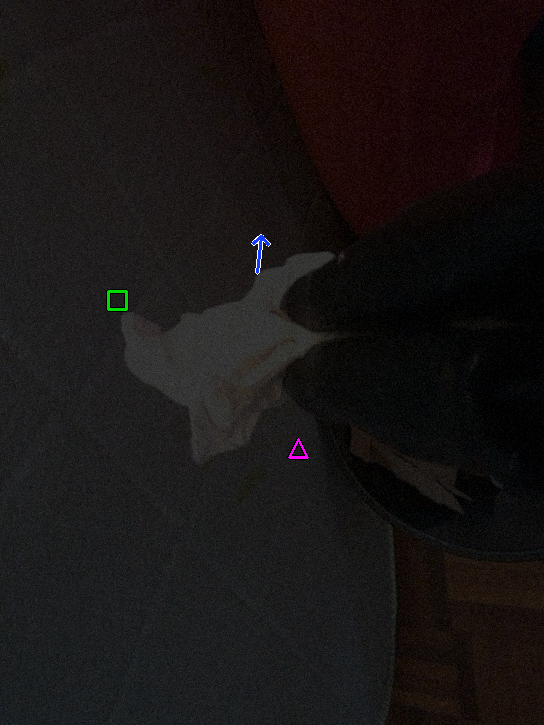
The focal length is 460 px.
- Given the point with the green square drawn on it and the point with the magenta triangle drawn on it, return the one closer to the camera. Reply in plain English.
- Looking at the point with the green square drawn on it and the point with the magenta triangle drawn on it, the camera sits closer to the point with the green square drawn on it.
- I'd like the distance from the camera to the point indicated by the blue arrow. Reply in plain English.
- Judging by eye, the point indicated by the blue arrow is 381 mm from the camera.
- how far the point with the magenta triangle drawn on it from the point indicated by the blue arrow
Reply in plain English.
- The real-world distance between the point with the magenta triangle drawn on it and the point indicated by the blue arrow is approximately 189 mm.
